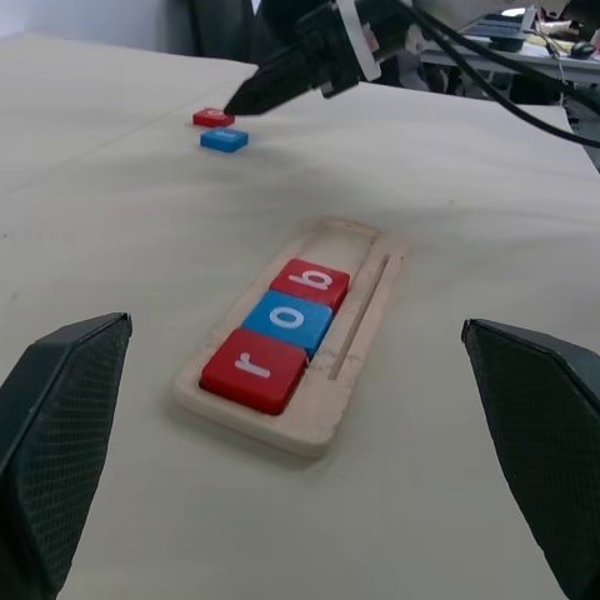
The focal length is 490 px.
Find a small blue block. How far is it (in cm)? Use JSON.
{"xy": [226, 140], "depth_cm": 40.0}
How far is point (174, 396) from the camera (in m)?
0.18
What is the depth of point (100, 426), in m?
0.08
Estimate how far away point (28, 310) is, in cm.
21.8
